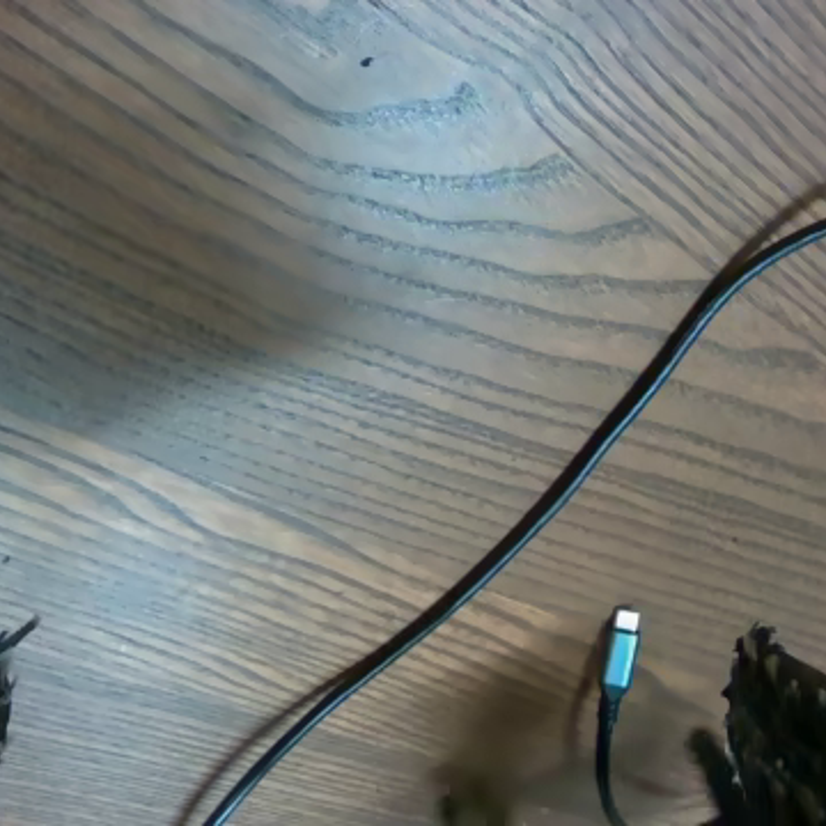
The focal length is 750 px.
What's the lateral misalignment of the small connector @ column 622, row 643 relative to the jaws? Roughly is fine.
right: 90 millimetres

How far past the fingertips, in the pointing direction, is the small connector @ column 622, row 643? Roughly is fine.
137 millimetres

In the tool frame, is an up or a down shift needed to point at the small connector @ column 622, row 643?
down

